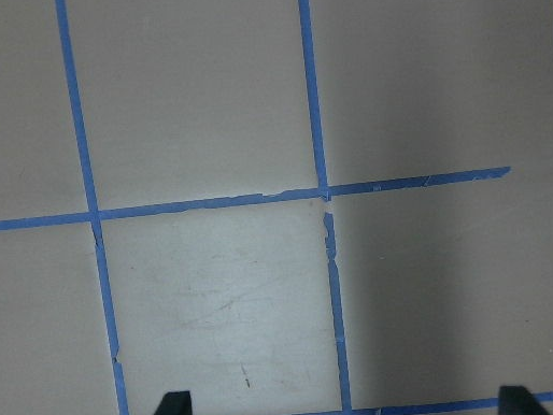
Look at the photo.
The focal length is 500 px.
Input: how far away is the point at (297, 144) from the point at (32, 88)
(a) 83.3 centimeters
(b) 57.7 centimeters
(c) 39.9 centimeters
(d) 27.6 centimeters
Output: (d)
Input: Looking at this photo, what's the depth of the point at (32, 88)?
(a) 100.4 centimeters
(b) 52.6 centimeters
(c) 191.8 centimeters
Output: (b)
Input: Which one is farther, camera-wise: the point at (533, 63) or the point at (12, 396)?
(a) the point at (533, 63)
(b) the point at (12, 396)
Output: (b)
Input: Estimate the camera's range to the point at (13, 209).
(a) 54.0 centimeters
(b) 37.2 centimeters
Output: (a)
